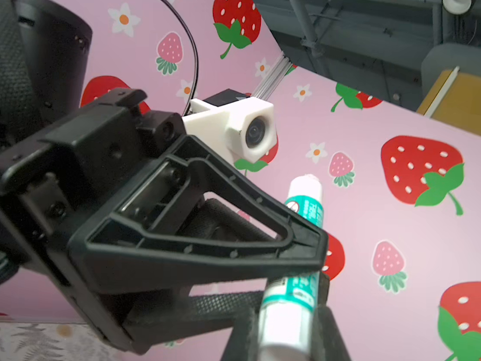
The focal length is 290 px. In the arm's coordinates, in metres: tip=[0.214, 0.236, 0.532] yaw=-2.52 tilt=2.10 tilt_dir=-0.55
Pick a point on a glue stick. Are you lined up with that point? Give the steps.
Glue stick: at (289, 303)
Going straight down, the gripper lands at: (284, 326)
Gap right in the image ≈ -0.004 m
Gap up in the image ≈ -0.003 m
Image right, in the arm's axes = (cos(yaw), sin(yaw)) = (cos(-2.52), sin(-2.52)) = (-0.813, -0.582)
Image up, in the arm's axes = (-sin(yaw), cos(yaw)) = (0.582, -0.813)
Move = gap right × image right + gap up × image up = -0.004 × (-0.813, -0.582) + (-0.003) × (0.582, -0.813) = (0.002, 0.005) m
Target = tip + move = (0.214, 0.236) + (0.002, 0.005) = (0.216, 0.241) m
Distance to move = √(0.002² + 0.005²) = 0.005 m
Lined up (within 0.02 m)? 0.005 < 0.02, so yes
